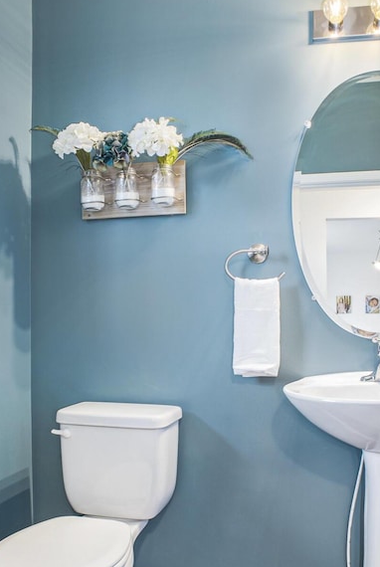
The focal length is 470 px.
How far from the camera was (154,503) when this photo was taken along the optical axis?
155cm

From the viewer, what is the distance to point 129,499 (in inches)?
61.1

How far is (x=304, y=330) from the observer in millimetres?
1656

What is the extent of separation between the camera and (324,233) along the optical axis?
1.66 metres

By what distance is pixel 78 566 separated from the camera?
1144mm

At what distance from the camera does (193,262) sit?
1791mm

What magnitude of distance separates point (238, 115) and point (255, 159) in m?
0.17

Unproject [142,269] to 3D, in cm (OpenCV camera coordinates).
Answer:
(-17, -5, 185)

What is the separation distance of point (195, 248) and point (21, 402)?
0.91 m

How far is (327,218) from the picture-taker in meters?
1.67

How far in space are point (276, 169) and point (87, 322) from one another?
92 cm

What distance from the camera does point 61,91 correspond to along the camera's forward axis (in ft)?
6.62

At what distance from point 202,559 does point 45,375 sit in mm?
937

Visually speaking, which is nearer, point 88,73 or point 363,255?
point 363,255

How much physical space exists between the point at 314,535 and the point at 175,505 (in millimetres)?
523

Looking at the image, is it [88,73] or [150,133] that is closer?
[150,133]

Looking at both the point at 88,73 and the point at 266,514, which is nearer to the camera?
the point at 266,514

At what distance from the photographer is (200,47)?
1863mm

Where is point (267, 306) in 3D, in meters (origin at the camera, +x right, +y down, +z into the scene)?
(0.27, 0.09, 1.64)

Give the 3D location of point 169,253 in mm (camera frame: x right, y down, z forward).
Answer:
(-71, -107, 1820)

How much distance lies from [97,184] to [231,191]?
19.3 inches
